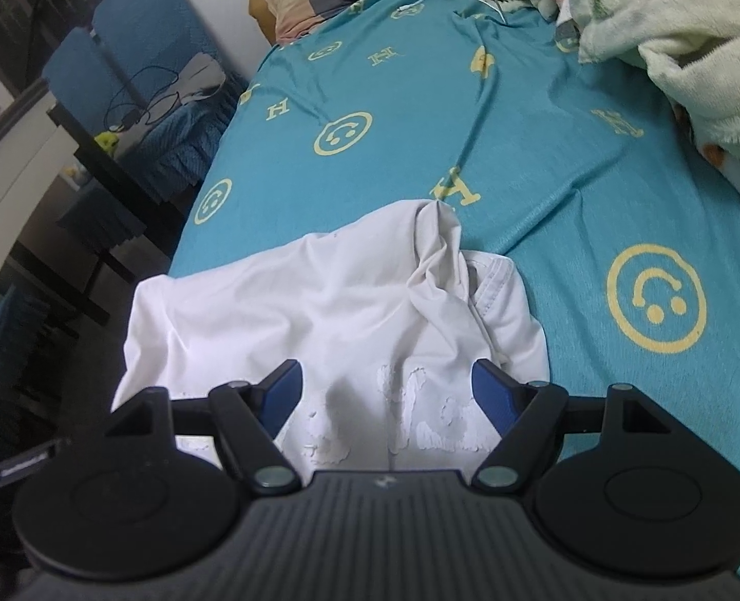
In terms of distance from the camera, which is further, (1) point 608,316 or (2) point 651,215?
(2) point 651,215

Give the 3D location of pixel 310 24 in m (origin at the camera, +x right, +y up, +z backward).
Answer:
(-0.152, 0.659, -0.736)

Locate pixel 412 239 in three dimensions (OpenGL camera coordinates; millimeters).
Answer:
(24, 34, -213)

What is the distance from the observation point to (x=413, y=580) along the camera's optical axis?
0.038 m

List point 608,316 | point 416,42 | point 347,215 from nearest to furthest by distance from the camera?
point 608,316 → point 347,215 → point 416,42

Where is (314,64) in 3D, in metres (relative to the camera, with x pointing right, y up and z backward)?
(-0.108, 0.430, -0.602)

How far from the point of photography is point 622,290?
19.4cm

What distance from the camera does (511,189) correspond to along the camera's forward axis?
0.876 feet

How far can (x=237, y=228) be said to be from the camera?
40.6 centimetres

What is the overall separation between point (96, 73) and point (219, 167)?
1.044 meters

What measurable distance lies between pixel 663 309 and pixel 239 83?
133.0 centimetres

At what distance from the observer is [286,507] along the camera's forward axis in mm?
51

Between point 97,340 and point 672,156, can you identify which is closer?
point 672,156

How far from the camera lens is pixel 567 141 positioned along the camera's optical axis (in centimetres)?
27.4

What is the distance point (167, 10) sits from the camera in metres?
0.872

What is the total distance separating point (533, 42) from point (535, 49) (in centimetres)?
3.5

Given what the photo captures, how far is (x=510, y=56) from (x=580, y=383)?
1.325 ft

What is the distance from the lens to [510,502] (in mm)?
51

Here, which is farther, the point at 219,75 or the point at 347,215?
the point at 219,75

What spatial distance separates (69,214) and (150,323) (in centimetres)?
118.9

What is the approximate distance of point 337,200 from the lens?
13.69 inches

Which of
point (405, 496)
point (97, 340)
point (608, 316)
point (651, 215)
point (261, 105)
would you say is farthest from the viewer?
point (97, 340)

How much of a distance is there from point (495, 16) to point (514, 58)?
0.209 metres
